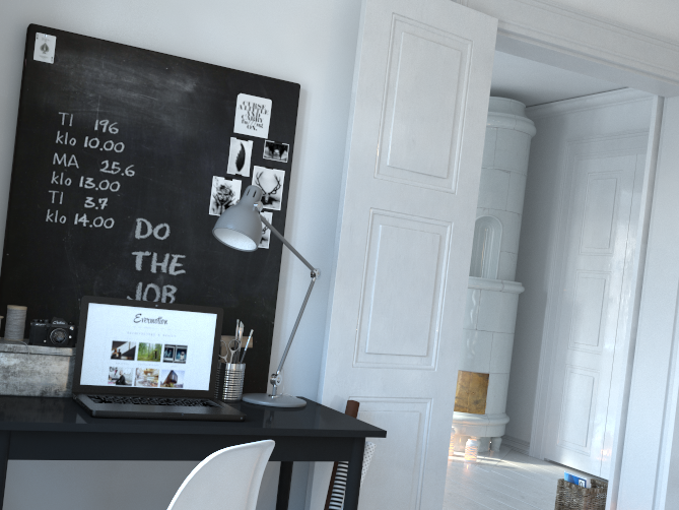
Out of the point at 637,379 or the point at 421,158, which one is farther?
the point at 637,379

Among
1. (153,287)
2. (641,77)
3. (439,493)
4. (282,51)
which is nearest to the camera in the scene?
(153,287)

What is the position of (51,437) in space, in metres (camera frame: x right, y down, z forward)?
(-0.75, 0.48, 2.37)

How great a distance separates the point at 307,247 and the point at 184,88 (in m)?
0.74

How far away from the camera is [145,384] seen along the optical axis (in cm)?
282

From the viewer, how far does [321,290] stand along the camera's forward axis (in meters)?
3.49

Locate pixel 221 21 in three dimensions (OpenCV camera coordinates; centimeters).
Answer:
(-42, -84, 330)

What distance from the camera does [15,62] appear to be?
9.85 ft

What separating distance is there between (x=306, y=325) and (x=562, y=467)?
3835 mm

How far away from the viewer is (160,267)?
316 cm

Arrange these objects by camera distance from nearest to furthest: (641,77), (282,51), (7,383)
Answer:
(7,383)
(282,51)
(641,77)

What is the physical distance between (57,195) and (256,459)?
1369 millimetres

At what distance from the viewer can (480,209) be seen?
684 cm

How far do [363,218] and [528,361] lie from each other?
4.21 meters

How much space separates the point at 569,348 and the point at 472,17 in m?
3.69

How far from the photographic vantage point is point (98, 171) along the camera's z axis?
10.1ft

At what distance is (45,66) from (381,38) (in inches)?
47.1

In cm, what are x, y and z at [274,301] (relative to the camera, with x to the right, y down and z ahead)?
(-24, 17, 335)

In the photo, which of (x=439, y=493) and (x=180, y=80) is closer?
(x=180, y=80)

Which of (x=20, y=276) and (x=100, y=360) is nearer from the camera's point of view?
(x=100, y=360)

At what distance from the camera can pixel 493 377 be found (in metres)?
6.78

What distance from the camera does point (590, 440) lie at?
6402mm

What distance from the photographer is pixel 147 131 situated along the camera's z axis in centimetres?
314
